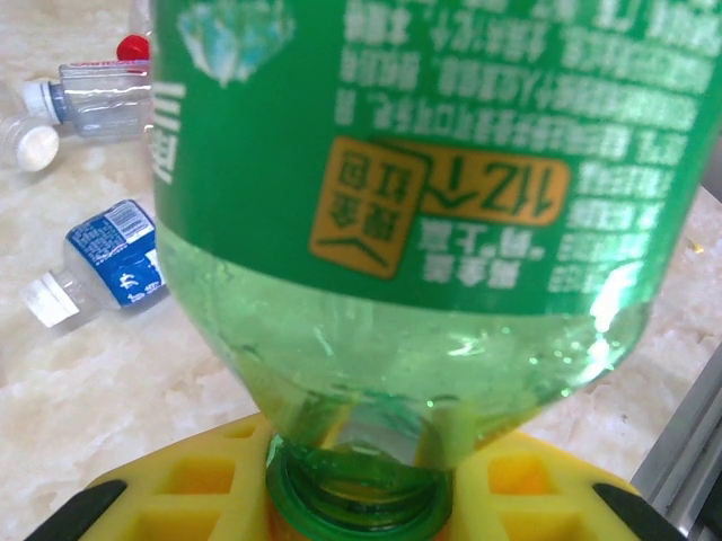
Can you tell if the surface at 654,276 is closer to the camera than the surface at 165,399? Reply YES or NO.
YES
Distance of the surface at 209,444 from the lens? I need it in cm. Just the number.
7.4
I'm checking: the surface at 644,475 further than 70cm from the camera? Reply YES or NO.
NO
